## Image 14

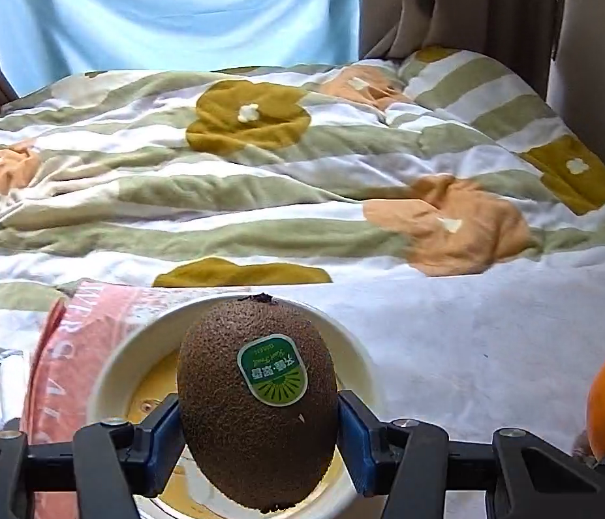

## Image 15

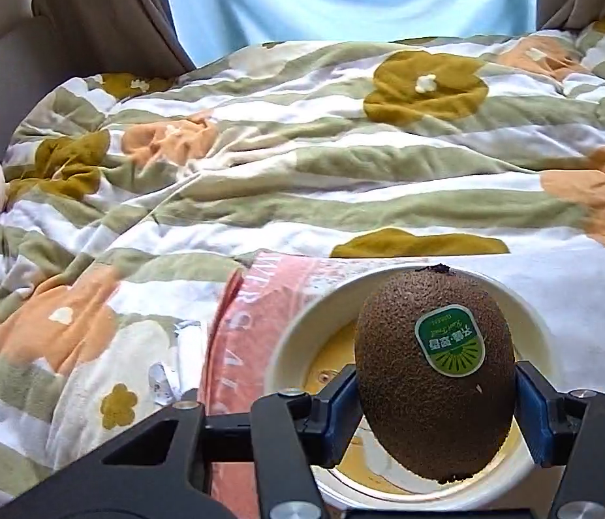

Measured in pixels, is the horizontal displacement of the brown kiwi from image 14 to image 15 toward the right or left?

right

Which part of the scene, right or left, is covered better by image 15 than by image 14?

left

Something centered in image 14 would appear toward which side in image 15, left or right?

right

